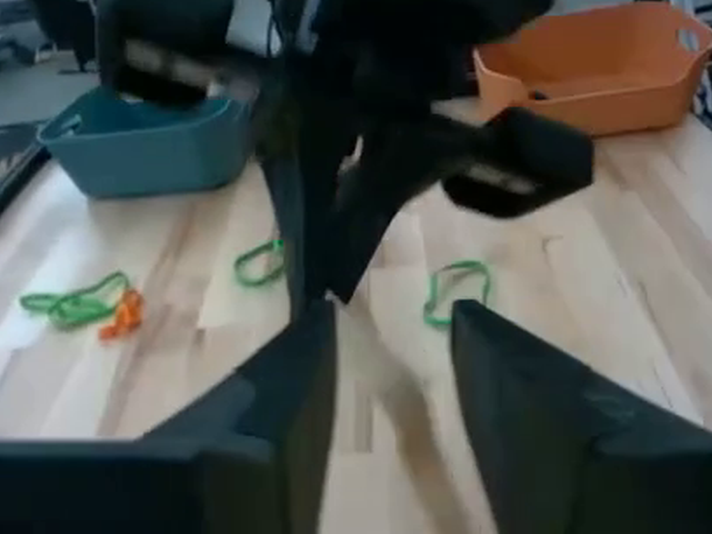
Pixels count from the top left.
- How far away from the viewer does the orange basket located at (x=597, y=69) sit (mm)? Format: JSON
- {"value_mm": 619}
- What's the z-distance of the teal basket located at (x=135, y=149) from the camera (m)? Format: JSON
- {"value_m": 0.544}
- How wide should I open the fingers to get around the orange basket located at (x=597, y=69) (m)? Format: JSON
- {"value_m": 0.193}
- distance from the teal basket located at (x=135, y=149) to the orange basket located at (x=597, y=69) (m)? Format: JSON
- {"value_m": 0.494}
